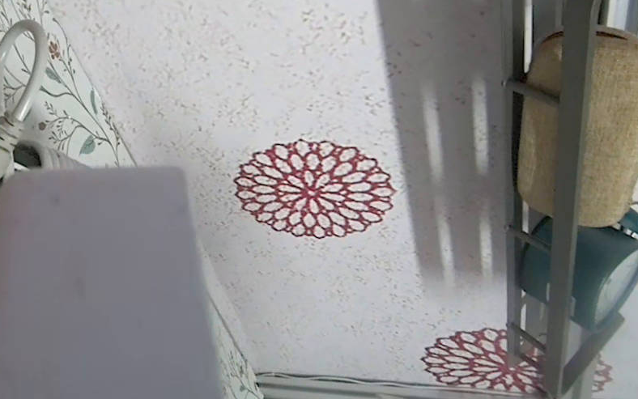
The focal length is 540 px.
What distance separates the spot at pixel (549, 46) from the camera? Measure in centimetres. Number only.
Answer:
38.4
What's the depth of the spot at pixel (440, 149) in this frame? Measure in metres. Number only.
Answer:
0.610
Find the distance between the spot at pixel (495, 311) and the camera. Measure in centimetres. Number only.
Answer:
83.3
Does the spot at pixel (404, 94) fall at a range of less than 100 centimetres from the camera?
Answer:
Yes
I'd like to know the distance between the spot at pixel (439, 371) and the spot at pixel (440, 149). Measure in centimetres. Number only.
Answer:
46.0
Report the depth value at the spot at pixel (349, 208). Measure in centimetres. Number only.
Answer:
68.6
